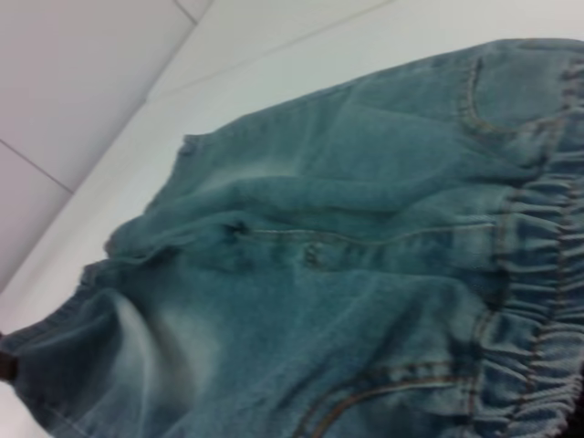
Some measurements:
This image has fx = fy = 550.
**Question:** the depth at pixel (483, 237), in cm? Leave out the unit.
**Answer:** 25.5

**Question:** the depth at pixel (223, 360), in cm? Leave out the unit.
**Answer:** 36.5

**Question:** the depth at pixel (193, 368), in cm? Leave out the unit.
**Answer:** 38.3

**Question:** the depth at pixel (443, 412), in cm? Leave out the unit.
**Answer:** 23.0

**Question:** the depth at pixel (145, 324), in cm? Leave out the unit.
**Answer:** 45.8

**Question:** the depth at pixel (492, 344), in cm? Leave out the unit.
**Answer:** 23.3

